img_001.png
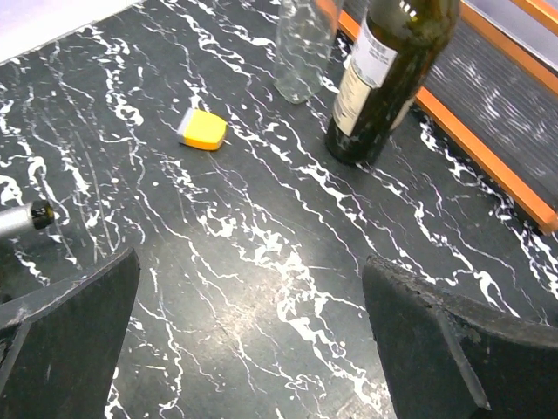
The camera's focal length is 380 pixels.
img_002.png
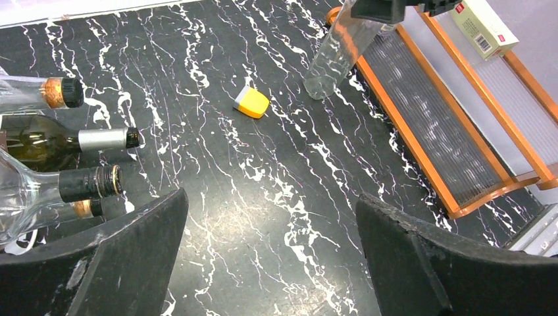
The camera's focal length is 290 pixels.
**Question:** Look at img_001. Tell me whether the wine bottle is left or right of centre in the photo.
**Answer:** right

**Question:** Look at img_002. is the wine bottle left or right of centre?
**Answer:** left

